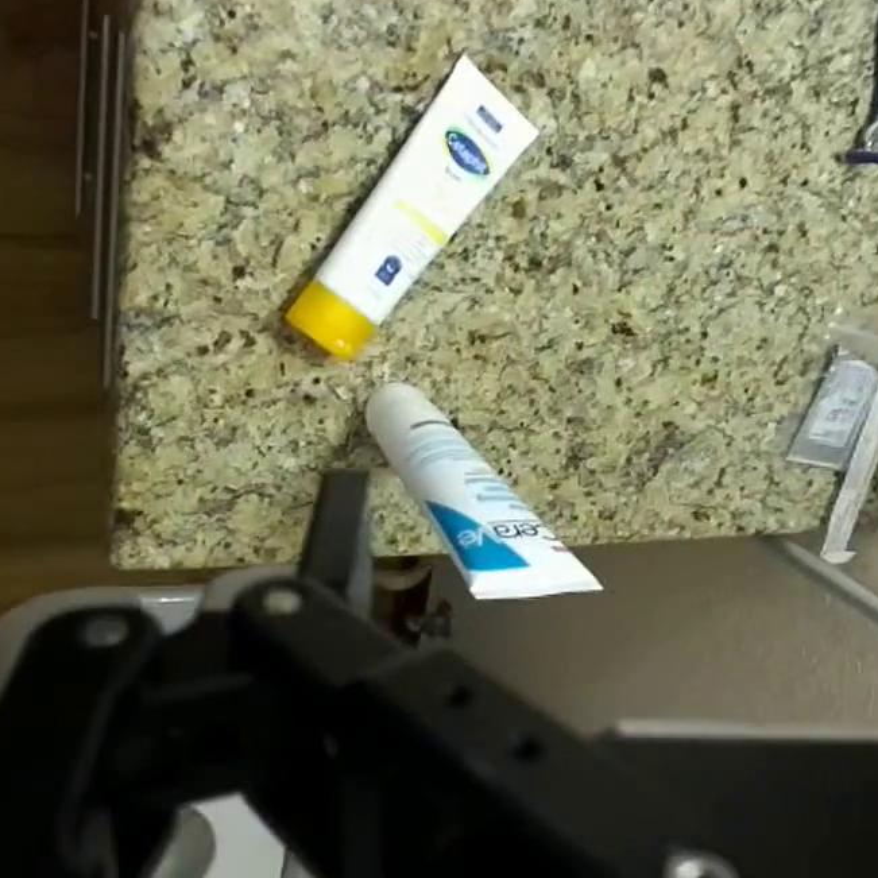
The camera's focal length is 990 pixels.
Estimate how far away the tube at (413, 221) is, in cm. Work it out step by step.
Actual size ~ 16.4 cm
Opposite edges: (325, 350), (501, 93)
Size in the image = sqrt((501 - 325)**2 + (350 - 93)**2) = 311 px
Distance = focal length * actual size / size in the image = 990 * 16.4 / 311 = 52.2 cm
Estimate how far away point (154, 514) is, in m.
0.550
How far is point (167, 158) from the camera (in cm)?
47.4
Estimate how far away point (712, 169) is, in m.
0.596
